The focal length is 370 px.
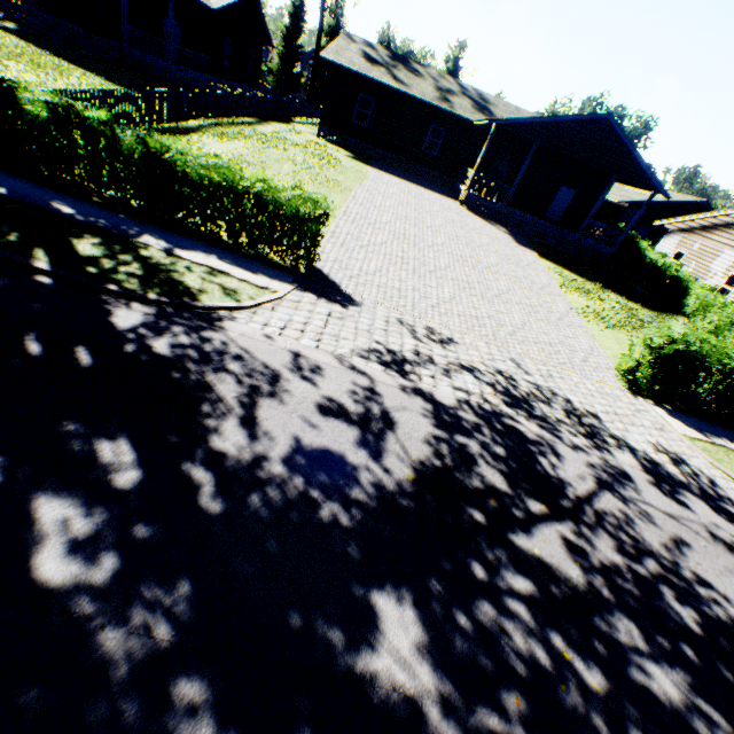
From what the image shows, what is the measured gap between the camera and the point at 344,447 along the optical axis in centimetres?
523

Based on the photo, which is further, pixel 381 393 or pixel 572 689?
pixel 381 393

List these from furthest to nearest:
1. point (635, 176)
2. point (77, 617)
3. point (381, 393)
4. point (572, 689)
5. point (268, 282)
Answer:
point (635, 176)
point (268, 282)
point (381, 393)
point (572, 689)
point (77, 617)

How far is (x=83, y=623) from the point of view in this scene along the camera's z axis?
2863 mm

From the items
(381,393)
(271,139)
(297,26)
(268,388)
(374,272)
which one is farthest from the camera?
(297,26)

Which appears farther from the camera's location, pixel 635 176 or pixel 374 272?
pixel 635 176

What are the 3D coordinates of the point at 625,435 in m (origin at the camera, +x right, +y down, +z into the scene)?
(5.88, 1.55, 8.34)

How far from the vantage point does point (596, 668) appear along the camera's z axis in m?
3.93

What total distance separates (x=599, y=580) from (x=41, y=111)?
1418 cm

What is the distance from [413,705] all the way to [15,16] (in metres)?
34.6

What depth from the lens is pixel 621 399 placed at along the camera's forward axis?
9945mm

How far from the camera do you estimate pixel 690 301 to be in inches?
790

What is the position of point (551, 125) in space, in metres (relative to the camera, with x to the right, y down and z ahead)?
(9.84, -12.91, 19.62)

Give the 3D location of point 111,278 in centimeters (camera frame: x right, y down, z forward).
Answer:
(-452, -158, 650)

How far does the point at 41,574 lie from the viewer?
3.02 m

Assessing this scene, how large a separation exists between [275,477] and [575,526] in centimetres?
448

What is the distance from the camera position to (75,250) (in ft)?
22.4

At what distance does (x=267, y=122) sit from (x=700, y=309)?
2815 cm

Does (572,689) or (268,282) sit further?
(268,282)

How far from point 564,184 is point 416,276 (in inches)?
808

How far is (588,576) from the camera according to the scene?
15.9 ft

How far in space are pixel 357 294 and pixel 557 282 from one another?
1172 centimetres

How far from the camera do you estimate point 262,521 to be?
3.98 metres
